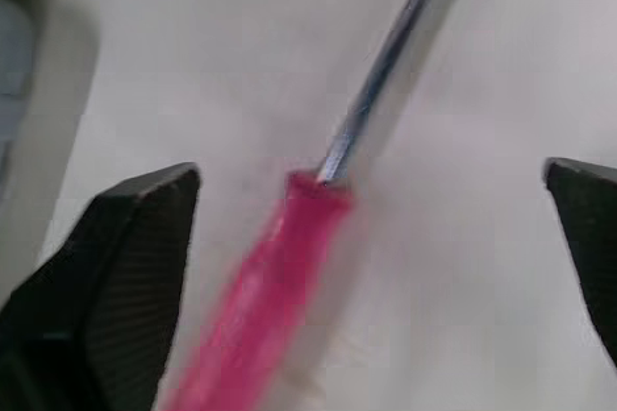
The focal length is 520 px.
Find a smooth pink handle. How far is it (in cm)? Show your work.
Location: (261, 312)
Edges: (220, 305), (290, 342)
Span in pixels = sqrt((290 - 220)^2 + (342 - 305)^2) = 79 px
Real span ≈ 2.1 cm
Distance from the camera = focal length * real span / span in pixels = 520 * 2.1 / 79 = 13.8 cm
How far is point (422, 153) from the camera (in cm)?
12.6
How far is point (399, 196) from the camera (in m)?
0.128
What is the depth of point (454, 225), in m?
0.124
